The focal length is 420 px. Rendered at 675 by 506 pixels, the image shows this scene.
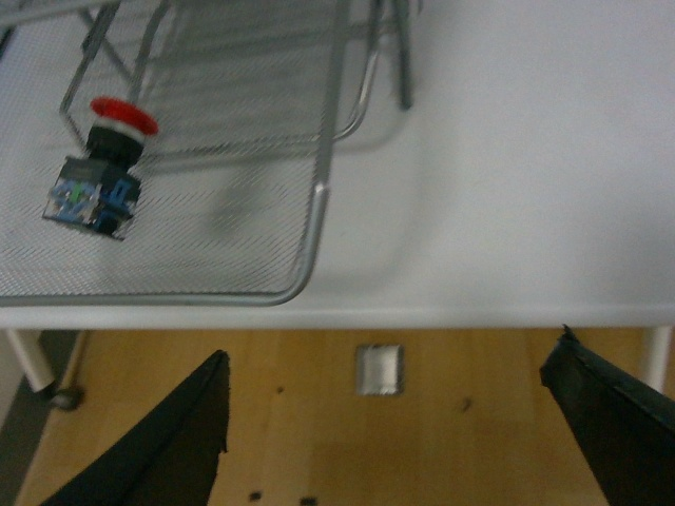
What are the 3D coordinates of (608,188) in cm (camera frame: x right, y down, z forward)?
(17.6, -4.6, 27.2)

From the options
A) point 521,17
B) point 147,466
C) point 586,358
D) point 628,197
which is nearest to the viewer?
point 147,466

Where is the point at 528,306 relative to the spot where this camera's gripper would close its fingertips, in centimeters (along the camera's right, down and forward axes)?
(10.7, 0.6, 15.1)

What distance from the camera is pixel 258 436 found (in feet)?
3.47

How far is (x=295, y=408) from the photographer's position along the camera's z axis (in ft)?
3.48

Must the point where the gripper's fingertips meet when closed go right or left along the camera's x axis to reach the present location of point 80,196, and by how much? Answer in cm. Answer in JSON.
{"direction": "left", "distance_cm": 15.0}

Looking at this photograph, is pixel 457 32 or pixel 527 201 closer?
pixel 527 201

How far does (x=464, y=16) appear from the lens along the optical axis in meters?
0.37

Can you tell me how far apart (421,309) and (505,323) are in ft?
0.17

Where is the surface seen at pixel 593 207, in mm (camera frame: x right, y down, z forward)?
(164, -33, 269)

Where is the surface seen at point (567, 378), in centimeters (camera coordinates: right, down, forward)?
(5.1, 2.7, 9.3)

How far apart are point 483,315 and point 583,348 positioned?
6.71 inches

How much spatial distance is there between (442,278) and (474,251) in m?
0.03

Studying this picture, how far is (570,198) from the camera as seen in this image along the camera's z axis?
275 millimetres

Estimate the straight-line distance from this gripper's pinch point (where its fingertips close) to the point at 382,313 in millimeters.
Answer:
176

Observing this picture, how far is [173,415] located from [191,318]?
24.9 centimetres

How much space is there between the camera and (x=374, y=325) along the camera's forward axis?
0.28m

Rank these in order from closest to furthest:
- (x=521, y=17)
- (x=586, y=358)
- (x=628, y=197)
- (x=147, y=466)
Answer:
(x=147, y=466) → (x=586, y=358) → (x=628, y=197) → (x=521, y=17)

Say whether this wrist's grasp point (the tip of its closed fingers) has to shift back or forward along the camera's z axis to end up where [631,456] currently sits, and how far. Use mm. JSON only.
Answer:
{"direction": "back", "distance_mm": 25}

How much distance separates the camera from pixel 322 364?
1089 mm

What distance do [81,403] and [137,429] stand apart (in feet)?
4.44

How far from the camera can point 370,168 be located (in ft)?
1.07

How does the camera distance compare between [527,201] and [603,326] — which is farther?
[527,201]

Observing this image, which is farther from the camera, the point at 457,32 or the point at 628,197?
the point at 457,32

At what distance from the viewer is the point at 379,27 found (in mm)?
290

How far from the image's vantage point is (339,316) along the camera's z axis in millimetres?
283
